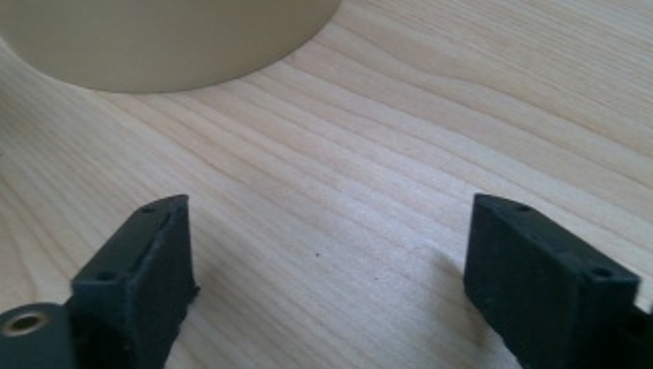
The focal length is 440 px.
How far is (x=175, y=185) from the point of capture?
0.380ft

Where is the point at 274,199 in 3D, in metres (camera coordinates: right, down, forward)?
(-0.014, 0.004, 0.116)

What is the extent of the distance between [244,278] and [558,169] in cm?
9.1

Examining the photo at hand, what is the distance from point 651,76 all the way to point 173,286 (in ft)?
0.521

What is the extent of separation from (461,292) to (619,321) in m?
0.043

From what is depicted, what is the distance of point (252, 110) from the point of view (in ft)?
0.429

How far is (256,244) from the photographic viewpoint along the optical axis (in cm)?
10.9

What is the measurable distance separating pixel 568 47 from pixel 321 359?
0.429ft

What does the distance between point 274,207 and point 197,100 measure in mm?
44

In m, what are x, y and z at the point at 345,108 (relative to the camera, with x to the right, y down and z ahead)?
(0.005, -0.023, 0.134)

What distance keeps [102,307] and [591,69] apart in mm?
156

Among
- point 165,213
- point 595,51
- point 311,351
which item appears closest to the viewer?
point 165,213

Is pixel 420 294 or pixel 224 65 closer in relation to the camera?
pixel 420 294

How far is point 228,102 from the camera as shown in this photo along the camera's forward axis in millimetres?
132

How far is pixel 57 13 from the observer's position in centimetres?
10.8

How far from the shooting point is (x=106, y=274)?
5.8 cm

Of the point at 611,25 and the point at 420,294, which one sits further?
the point at 611,25

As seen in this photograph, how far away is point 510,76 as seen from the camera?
145 millimetres

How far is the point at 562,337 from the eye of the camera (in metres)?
0.067

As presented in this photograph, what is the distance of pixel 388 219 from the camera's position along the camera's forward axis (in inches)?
4.52

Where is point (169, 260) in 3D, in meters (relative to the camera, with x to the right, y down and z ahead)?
(-0.026, 0.013, 0.072)

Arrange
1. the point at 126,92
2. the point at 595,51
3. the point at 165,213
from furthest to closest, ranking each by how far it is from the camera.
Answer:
1. the point at 595,51
2. the point at 126,92
3. the point at 165,213

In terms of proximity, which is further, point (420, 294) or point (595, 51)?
point (595, 51)
